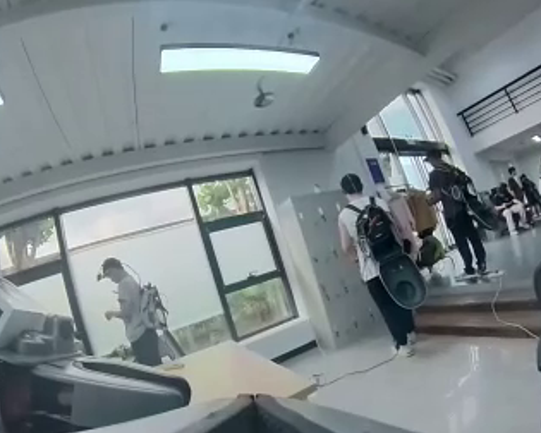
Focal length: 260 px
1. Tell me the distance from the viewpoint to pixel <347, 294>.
287.0 cm
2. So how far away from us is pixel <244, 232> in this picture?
343.0 cm
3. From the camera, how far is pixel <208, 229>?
325.2 cm
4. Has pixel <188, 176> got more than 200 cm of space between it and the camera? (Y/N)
Y
